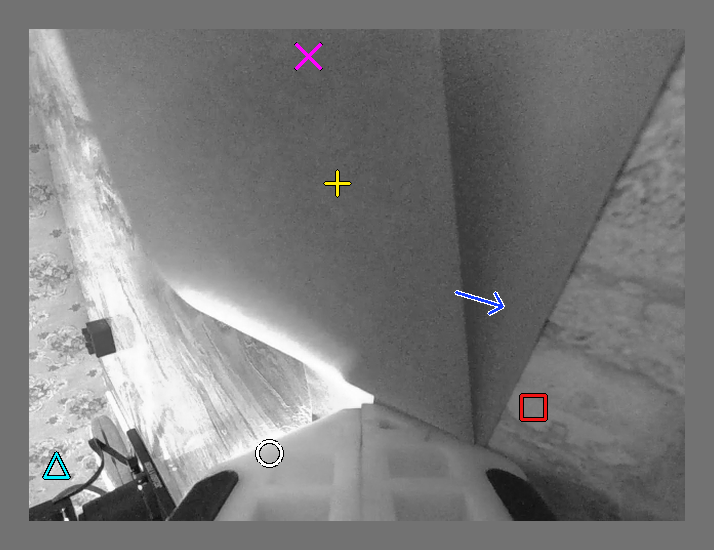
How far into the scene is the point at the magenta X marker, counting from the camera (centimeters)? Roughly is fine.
Roughly 7 centimetres from the viewpoint.
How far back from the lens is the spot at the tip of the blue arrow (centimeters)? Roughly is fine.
Maybe 6 centimetres.
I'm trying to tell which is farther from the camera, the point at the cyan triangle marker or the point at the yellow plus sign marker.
The point at the cyan triangle marker, it's more distant.
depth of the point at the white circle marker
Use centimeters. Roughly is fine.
It's about 7 centimetres away.
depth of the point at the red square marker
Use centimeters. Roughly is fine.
It's roughly 6 centimetres from the lens.
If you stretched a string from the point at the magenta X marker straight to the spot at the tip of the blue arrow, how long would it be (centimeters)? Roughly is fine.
My estimate is 6 centimetres.
